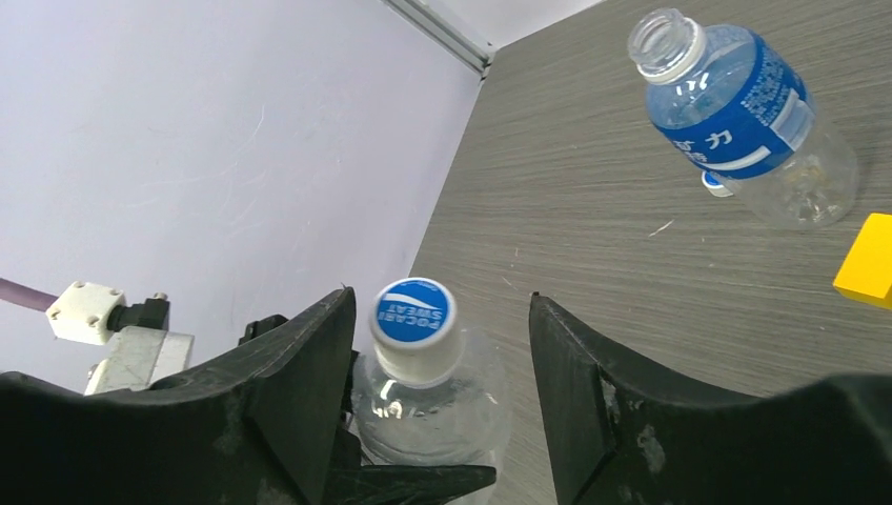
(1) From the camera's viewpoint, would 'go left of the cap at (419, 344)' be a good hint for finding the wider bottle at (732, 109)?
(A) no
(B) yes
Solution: (A) no
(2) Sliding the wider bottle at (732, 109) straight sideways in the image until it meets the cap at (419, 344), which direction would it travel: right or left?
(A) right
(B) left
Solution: (B) left
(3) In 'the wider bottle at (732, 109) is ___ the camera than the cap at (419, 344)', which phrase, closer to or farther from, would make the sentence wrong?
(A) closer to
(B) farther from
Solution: (A) closer to
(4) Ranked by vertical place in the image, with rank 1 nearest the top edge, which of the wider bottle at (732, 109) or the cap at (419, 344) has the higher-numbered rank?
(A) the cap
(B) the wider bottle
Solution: (A) the cap
